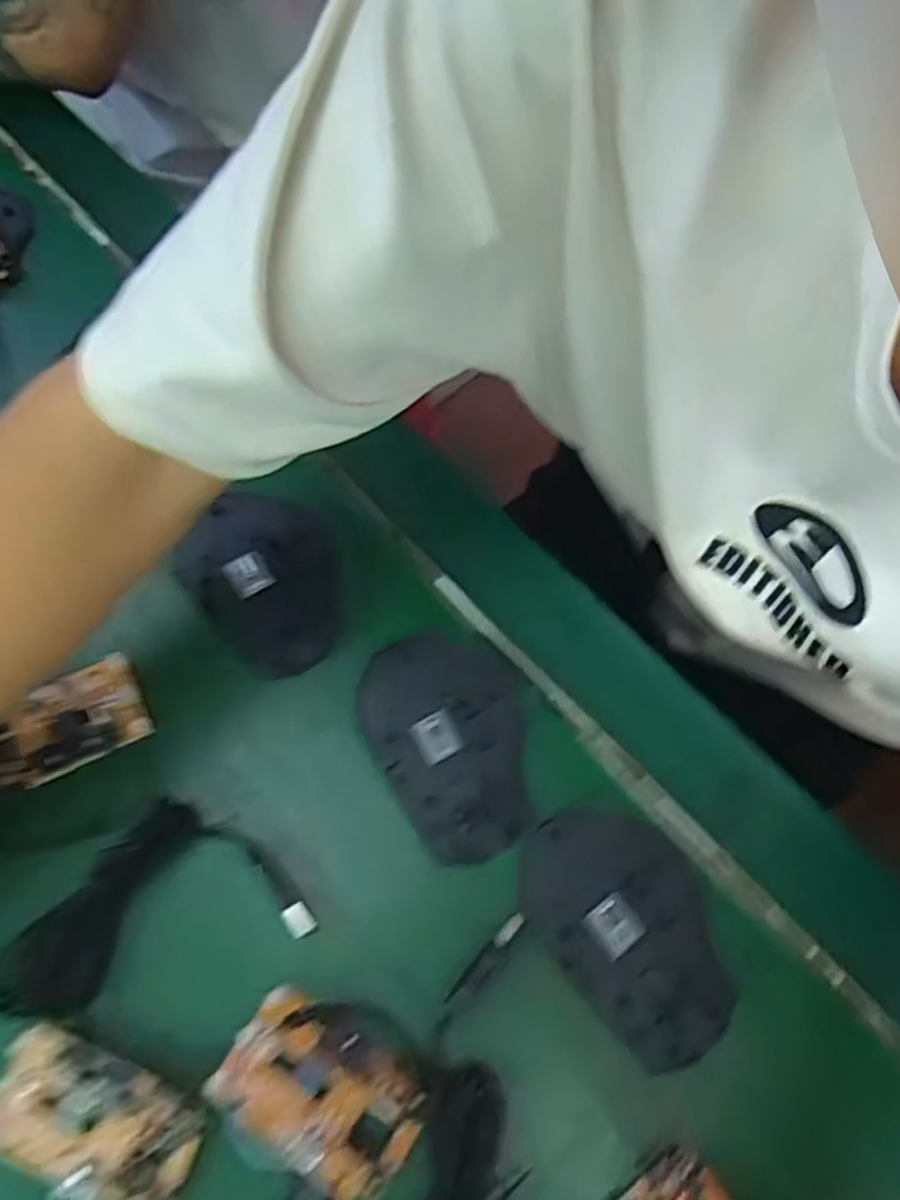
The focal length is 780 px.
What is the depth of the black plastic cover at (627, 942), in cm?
35.1
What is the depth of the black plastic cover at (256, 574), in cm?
40.7
